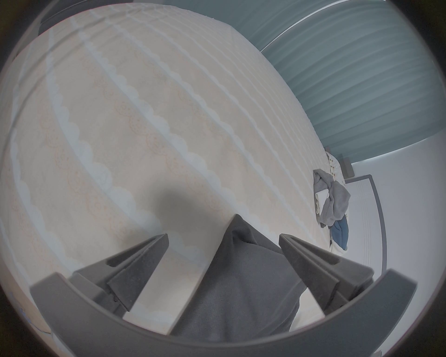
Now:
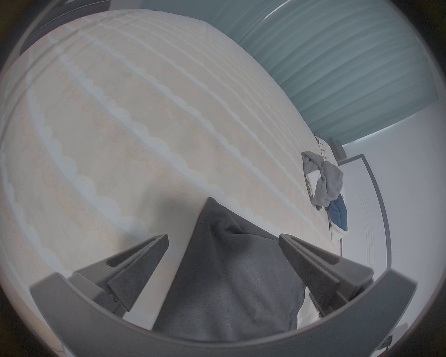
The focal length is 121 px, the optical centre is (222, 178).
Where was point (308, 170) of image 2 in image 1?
[318, 188]
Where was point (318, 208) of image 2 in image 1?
[322, 226]
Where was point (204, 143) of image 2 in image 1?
[234, 161]
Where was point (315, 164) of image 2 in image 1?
[325, 183]
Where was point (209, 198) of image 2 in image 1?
[236, 215]
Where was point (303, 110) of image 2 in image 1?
[317, 125]
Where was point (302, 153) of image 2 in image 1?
[314, 171]
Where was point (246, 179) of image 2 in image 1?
[267, 198]
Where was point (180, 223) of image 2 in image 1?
[210, 238]
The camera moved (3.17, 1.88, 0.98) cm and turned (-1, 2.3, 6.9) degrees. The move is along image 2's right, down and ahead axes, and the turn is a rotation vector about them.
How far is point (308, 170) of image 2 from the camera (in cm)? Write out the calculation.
In image 1: (318, 188)
Lens distortion: too large to triangulate
Depth ~ 37.7 cm
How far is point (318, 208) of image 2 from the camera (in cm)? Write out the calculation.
In image 1: (322, 226)
Lens distortion: too large to triangulate
Depth ~ 38.3 cm
